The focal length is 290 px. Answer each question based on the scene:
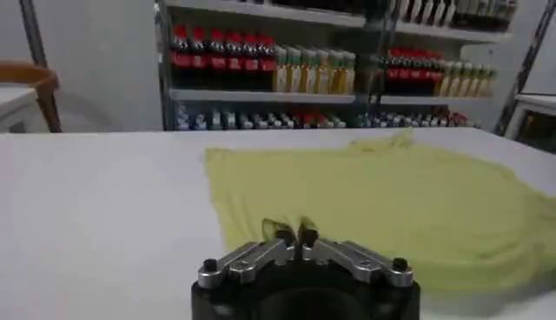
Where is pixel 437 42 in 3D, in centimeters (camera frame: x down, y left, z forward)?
(-78.6, -102.7, 184.2)

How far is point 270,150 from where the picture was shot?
520 millimetres

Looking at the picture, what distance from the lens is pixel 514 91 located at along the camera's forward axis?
90.56 inches

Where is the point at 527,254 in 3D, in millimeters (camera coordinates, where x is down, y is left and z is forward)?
(91, -251, 287)

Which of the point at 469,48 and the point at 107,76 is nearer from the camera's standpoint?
the point at 107,76

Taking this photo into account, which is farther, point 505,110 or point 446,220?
point 505,110

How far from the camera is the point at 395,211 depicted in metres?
0.362

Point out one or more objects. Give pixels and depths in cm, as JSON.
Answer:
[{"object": "T-shirt", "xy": [373, 192], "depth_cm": 40.9}]

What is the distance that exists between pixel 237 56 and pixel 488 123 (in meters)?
2.172

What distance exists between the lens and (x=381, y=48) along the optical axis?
4.274 feet

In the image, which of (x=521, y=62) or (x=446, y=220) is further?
(x=521, y=62)

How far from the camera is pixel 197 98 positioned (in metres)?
1.256

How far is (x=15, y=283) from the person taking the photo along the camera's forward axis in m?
0.224

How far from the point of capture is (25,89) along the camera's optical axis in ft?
2.507

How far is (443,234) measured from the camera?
0.319 metres

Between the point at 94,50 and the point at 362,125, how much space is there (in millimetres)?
1484

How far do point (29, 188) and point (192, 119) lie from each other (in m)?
1.065

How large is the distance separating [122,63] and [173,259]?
166.8 cm
